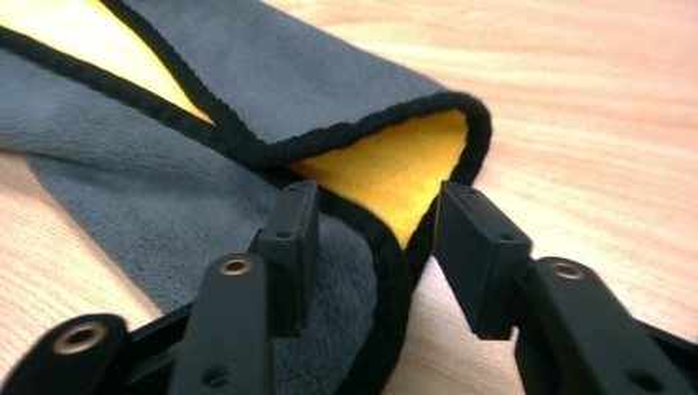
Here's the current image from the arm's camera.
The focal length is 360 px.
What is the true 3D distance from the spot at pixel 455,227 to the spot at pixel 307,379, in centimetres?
5.5
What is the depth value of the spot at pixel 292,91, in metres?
0.172
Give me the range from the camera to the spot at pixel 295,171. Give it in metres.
0.147
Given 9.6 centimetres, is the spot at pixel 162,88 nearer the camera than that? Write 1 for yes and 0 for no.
0
